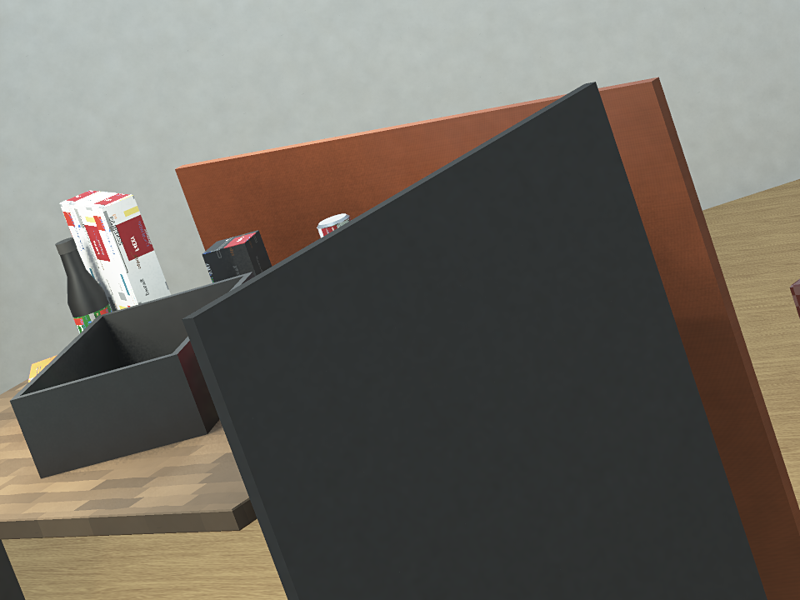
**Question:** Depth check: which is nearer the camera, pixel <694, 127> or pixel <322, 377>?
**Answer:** pixel <322, 377>

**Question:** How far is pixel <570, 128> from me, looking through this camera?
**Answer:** about 11.8 feet

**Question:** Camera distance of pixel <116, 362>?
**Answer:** about 13.0 feet

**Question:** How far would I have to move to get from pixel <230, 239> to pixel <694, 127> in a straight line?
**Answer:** about 10.6 feet

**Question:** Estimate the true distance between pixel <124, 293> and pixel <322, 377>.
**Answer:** about 2.8 feet

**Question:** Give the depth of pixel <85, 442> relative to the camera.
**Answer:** about 11.9 feet

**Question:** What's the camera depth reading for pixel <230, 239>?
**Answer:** about 13.6 feet

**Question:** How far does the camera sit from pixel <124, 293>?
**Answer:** about 13.1 feet

